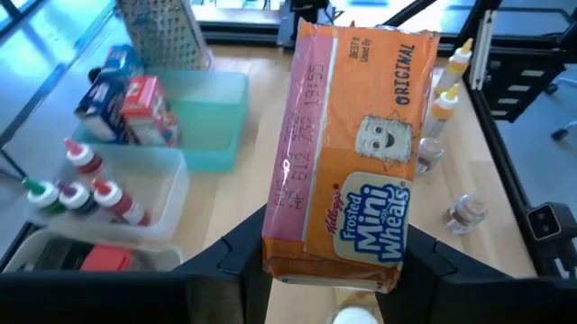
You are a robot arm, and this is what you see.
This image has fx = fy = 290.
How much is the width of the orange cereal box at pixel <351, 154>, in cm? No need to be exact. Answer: 4 cm
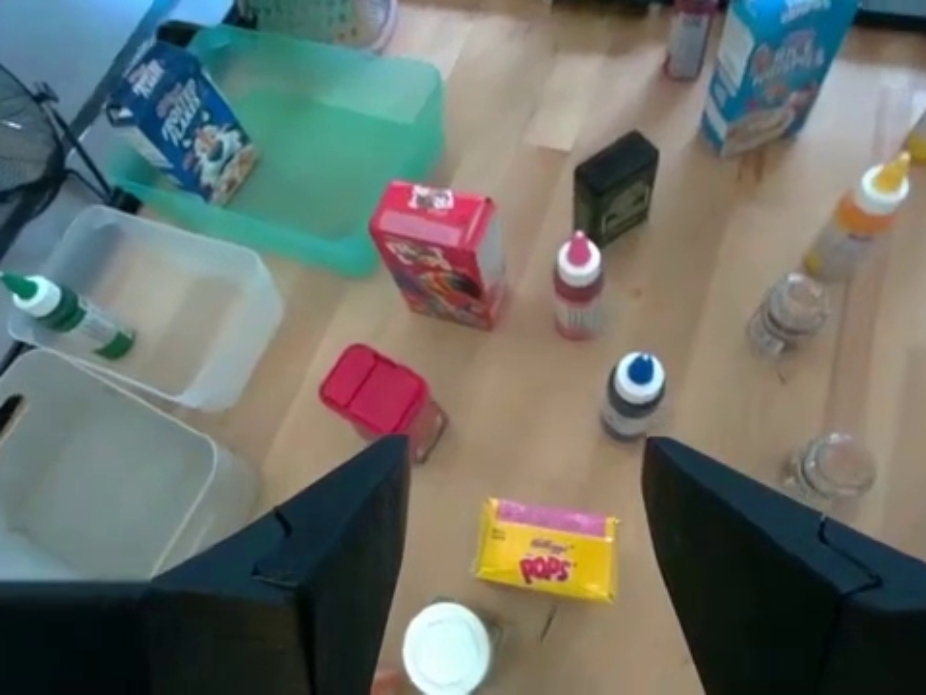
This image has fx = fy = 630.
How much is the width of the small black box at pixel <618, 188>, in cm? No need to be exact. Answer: 7 cm
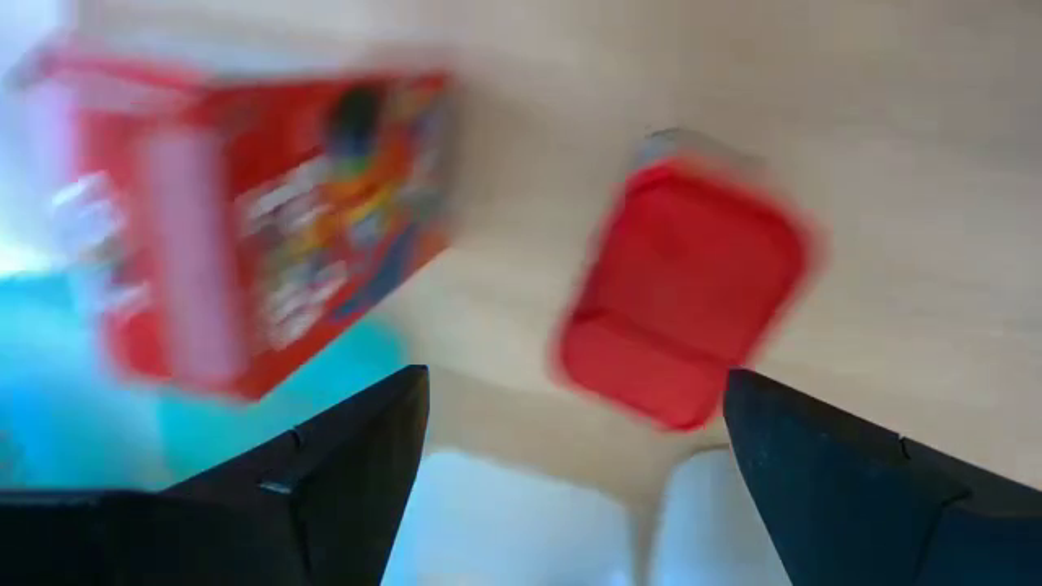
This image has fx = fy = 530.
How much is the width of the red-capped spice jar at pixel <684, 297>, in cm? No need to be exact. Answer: 5 cm
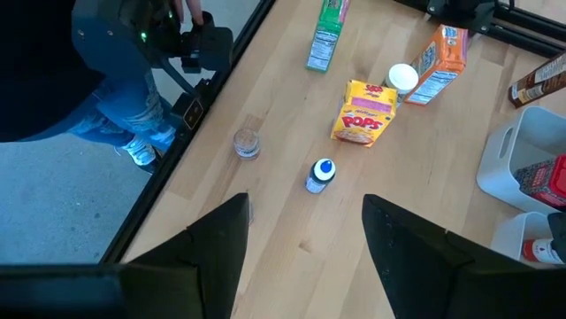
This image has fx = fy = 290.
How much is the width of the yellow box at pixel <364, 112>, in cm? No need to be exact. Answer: 7 cm
